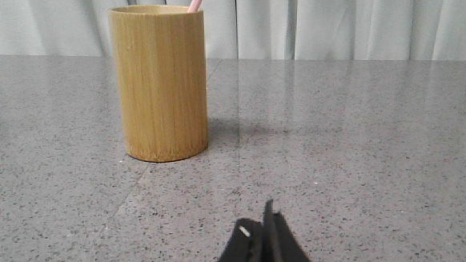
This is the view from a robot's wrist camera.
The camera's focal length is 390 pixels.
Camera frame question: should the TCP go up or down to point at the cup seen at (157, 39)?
up

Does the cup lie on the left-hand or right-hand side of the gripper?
left

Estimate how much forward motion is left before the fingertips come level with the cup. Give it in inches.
~8.9 inches

